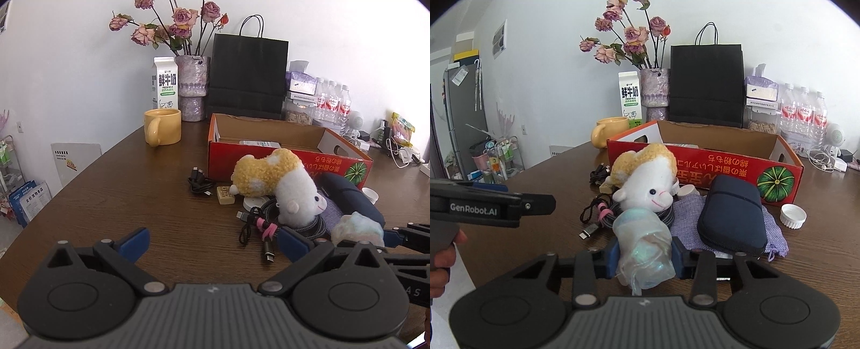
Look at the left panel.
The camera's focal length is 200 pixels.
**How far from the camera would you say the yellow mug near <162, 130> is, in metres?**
0.460

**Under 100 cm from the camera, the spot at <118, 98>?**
yes

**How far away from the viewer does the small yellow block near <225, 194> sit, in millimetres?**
290

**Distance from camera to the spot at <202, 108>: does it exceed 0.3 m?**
yes

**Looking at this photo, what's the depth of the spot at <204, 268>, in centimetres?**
19.3

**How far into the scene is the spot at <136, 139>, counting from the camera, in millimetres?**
516

